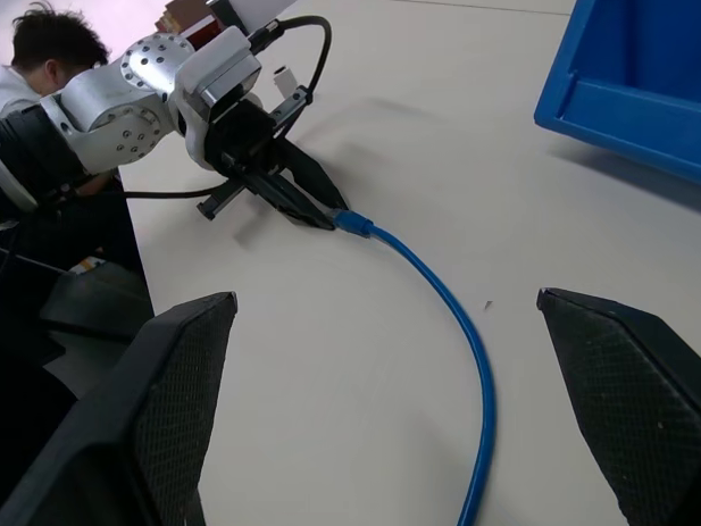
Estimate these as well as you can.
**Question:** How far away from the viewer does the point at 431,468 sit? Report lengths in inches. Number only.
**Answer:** 7.1

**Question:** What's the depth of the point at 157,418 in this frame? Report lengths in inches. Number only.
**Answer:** 2.4

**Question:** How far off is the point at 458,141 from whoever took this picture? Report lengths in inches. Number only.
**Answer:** 11.8

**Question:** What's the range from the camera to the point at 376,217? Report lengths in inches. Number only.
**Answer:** 11.2

